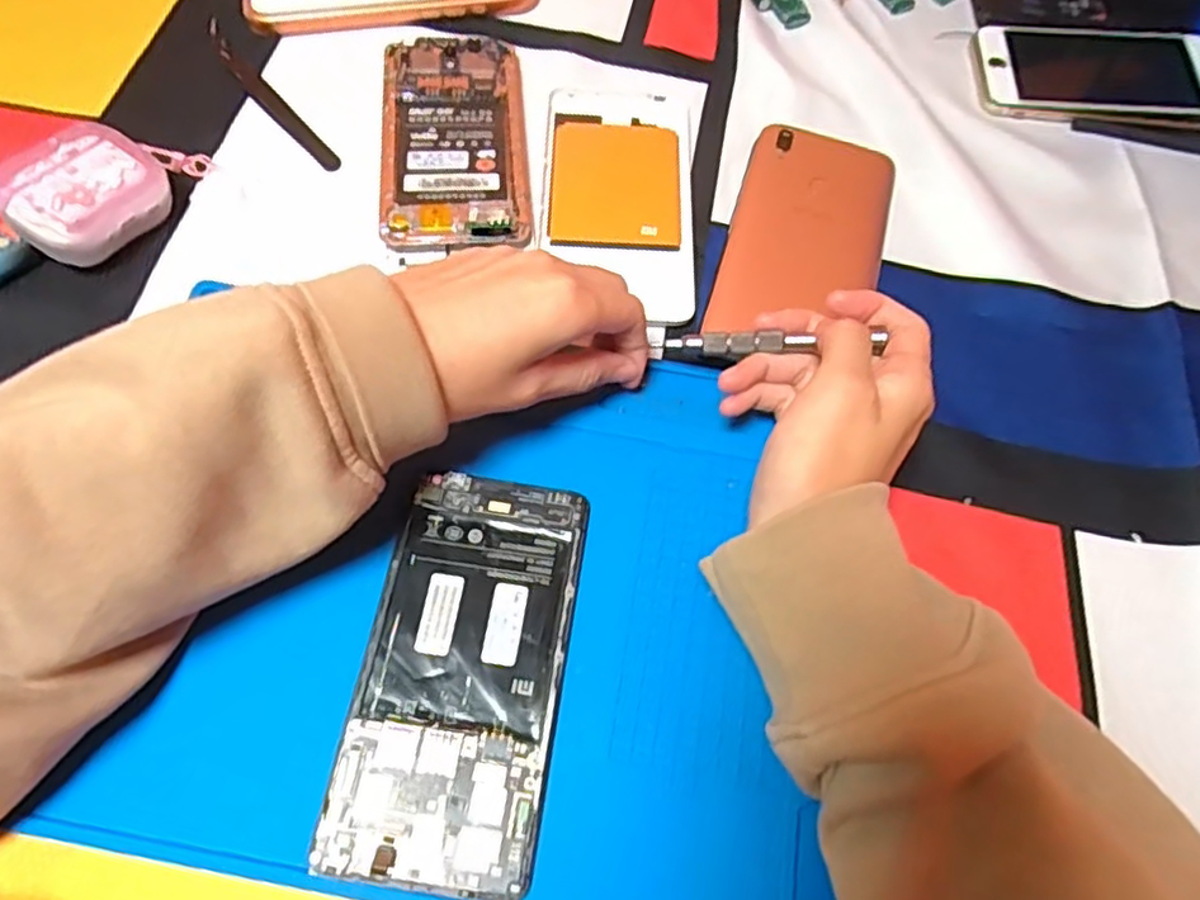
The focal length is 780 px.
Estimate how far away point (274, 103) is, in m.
0.405
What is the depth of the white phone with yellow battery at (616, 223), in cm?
39.4
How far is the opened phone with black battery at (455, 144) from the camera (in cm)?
39.8
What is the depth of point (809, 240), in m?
0.379
